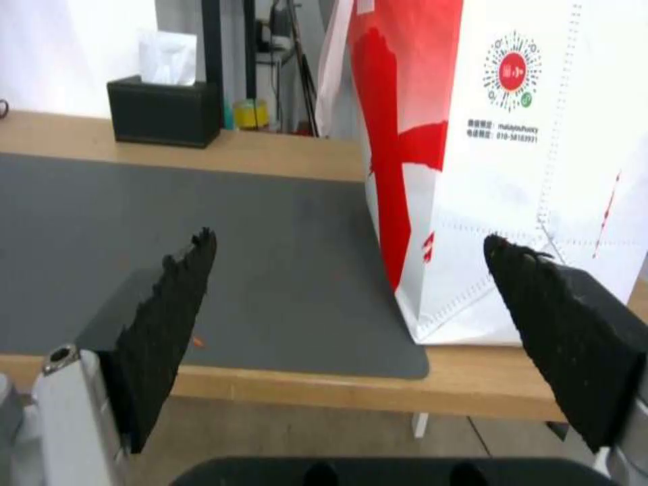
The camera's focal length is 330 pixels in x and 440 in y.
What distance is pixel (349, 306) from the camera at, in centimeters? Just the number.
=> 38.1
If I drew a straight line from pixel (123, 57) to pixel (312, 299), how long would it be, in centimeters? Just the number.
=> 75.5
Estimate the real-world distance between pixel (463, 73) and pixel (527, 146). (Unit: centimeters) Just the number.
=> 6.8
What distance is pixel (123, 57) from the camera at, in centimeters? Just the number.
=> 79.9
What's the range from the camera to pixel (527, 146), in centimeters? Just the number.
=> 24.8
